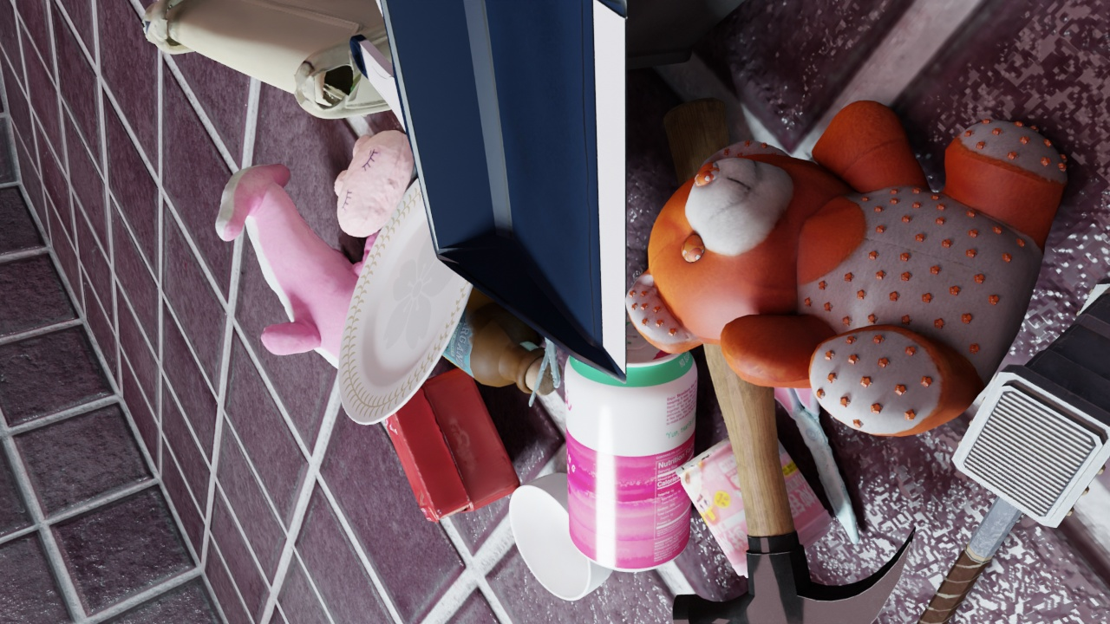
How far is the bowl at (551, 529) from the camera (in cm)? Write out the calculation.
Opposite edges: (528, 483), (582, 597)
Physical size ≈ 10.8 cm
Size in pixels = √((582 − 528)² + (597 − 483)²) = 126 px
Focal length ≈ 800 px
Depth = focal length × physical size ÷ size in pixels = 800 × 10.8 ÷ 126 = 68.6 cm
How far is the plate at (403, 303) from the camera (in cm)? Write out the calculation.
Opposite edges: (417, 182), (360, 424)
Physical size ≈ 21.2 cm
Size in pixels = √((417 − 360)² + (424 − 182)²) = 249 px
Depth = focal length × physical size ÷ size in pixels = 800 × 21.2 ÷ 249 = 68.1 cm
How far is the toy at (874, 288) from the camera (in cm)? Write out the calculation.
Opposite edges: (665, 202), (1017, 336)
Physical size ≈ 17.2 cm
Size in pixels = √((1017 − 665)² + (336 − 202)²) = 377 px
Depth = focal length × physical size ÷ size in pixels = 800 × 17.2 ÷ 377 = 36.5 cm
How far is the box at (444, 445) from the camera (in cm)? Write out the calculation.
Opposite edges: (426, 380), (483, 506)
Physical size ≈ 13.0 cm
Size in pixels = √((483 − 426)² + (506 − 380)²) = 138 px
Depth = focal length × physical size ÷ size in pixels = 800 × 13.0 ÷ 138 = 75.4 cm
